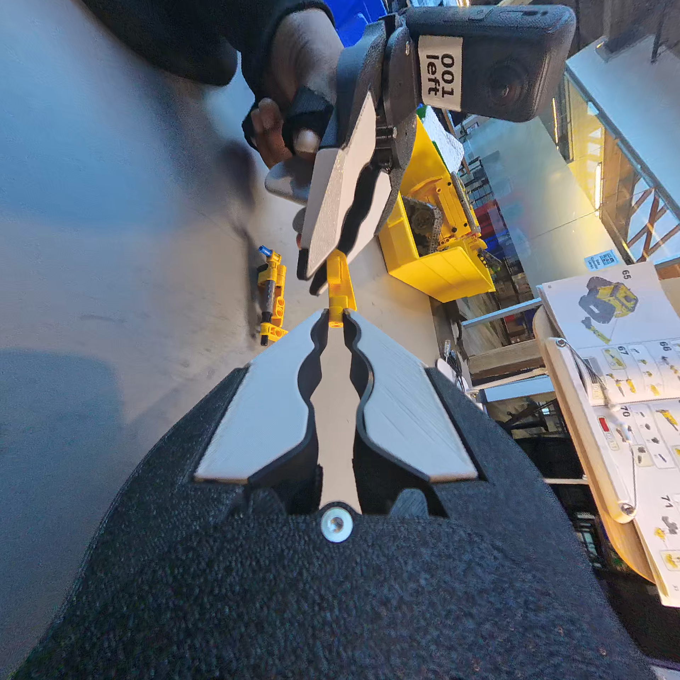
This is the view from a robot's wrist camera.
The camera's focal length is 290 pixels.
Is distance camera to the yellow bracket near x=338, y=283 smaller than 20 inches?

Yes.

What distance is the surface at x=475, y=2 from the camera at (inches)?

124.6 inches.

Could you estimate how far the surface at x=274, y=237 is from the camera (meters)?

0.235 meters.

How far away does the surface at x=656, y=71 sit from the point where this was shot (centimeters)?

347.1 centimeters.

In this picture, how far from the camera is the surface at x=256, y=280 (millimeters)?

205 millimeters.

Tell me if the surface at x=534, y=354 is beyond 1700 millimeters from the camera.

Yes.

